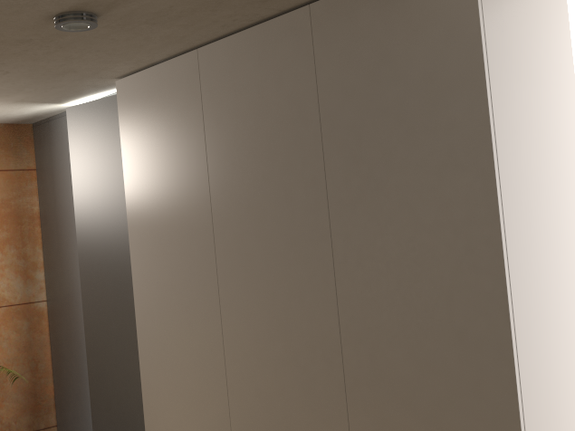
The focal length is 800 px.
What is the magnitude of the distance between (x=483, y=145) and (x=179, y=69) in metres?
1.84

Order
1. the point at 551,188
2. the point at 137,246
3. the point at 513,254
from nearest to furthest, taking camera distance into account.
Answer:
the point at 513,254
the point at 551,188
the point at 137,246

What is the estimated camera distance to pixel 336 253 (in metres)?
3.31

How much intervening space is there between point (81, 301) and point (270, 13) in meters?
2.79

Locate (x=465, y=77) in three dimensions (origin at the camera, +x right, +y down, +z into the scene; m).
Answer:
(0.62, -0.48, 2.81)

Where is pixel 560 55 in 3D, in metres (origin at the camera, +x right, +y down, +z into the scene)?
(1.03, -0.61, 3.09)

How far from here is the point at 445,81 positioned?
2869 mm

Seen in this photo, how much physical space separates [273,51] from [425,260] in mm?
1187

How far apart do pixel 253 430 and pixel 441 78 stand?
1882 mm

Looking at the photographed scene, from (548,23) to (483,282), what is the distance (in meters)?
1.03

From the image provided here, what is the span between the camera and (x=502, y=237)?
9.00ft

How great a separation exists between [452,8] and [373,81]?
428mm

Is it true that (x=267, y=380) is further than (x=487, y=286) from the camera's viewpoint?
Yes

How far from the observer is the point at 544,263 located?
114 inches

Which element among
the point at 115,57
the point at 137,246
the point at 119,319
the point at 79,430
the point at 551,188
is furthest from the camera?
the point at 79,430

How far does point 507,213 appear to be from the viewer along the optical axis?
2.77 meters

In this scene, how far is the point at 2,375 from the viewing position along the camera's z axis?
5.58m

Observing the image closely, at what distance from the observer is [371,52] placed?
3111mm

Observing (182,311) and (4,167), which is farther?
(4,167)

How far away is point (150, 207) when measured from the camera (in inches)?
170

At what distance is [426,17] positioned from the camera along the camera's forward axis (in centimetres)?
291

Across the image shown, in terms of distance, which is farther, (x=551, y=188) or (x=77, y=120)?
(x=77, y=120)

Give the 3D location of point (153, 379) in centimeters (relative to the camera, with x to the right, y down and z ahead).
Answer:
(-74, 91, 441)
